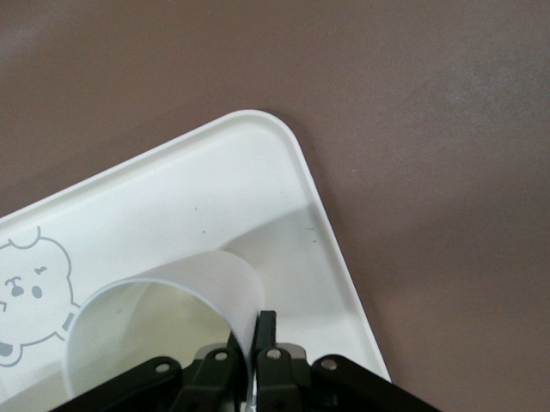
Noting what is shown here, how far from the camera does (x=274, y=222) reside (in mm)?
217

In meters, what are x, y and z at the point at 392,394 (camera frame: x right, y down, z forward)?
(0.033, 0.053, 0.094)

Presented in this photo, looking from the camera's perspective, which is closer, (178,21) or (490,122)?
(490,122)

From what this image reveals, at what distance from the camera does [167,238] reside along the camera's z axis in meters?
0.230

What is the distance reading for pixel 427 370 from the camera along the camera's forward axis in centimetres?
21.3

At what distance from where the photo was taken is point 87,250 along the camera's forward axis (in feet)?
0.788

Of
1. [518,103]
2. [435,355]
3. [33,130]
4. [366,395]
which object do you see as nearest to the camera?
[366,395]

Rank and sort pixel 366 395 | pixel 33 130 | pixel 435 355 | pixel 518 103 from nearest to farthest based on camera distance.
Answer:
1. pixel 366 395
2. pixel 518 103
3. pixel 435 355
4. pixel 33 130

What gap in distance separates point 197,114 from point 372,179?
12.1 cm

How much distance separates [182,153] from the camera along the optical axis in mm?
222

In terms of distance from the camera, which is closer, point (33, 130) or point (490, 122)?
point (490, 122)

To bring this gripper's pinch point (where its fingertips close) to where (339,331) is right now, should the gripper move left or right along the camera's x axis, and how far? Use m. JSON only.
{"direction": "right", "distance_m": 0.051}

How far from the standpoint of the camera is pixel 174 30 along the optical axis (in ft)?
0.711

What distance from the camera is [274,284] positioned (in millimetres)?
221

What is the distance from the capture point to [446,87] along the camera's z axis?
0.195 m

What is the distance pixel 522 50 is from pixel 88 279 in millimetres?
318

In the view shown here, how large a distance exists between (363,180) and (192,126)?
11.7 cm

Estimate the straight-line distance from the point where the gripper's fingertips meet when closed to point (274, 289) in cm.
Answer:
5.8

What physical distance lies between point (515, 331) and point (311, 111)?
186 millimetres

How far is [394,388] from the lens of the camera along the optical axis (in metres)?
0.097

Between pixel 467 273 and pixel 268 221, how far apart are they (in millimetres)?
128

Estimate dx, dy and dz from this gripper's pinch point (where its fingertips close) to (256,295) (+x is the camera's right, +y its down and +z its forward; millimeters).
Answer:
(-1, -11, 21)

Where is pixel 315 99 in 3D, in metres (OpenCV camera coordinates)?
(0.024, -0.067, 0.207)

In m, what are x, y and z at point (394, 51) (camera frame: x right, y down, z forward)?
(0.070, -0.094, 0.198)

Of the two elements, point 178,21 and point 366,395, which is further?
point 178,21

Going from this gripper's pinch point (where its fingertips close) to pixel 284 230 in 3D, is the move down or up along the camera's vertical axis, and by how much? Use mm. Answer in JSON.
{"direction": "up", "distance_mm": 45}

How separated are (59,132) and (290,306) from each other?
205 mm
